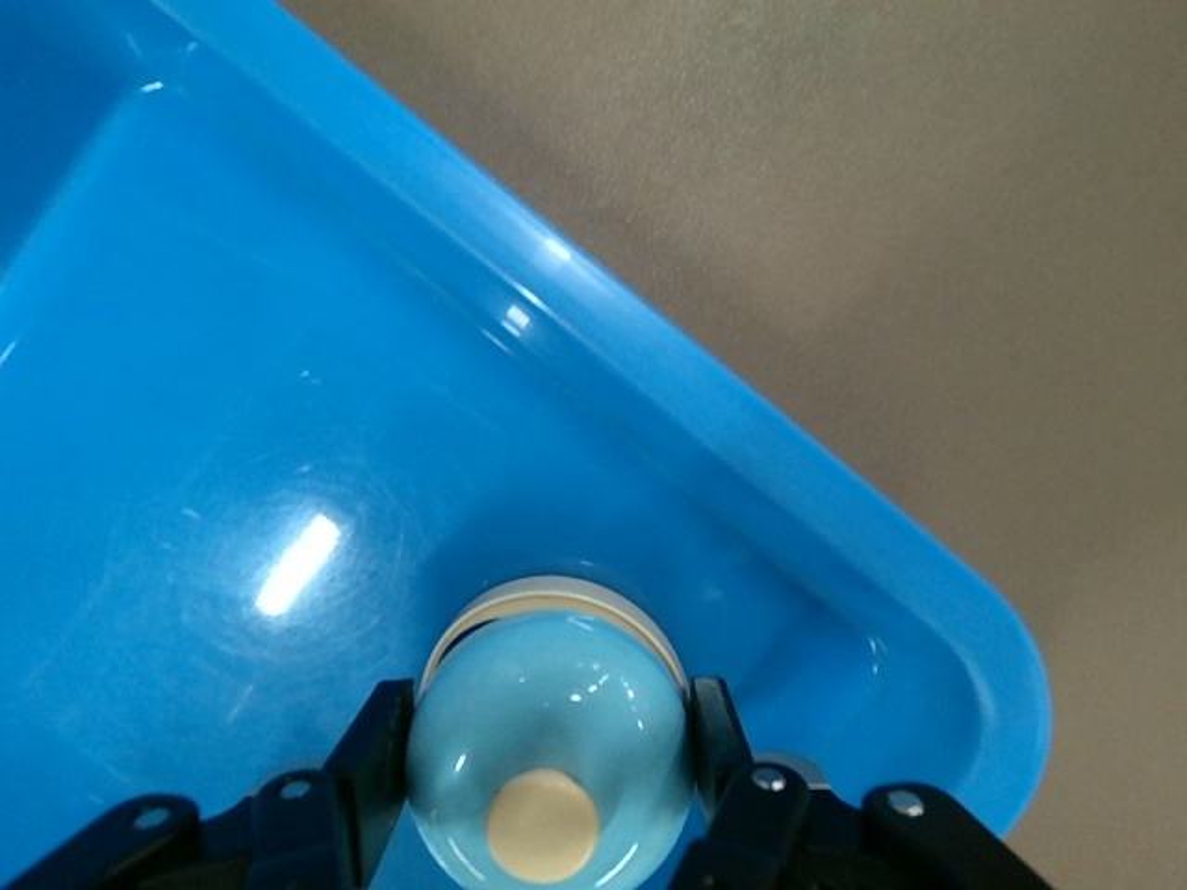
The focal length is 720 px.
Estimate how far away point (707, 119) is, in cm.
15.9
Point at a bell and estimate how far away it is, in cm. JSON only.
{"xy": [536, 694], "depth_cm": 12.7}
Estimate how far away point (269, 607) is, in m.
0.169
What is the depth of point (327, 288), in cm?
15.9
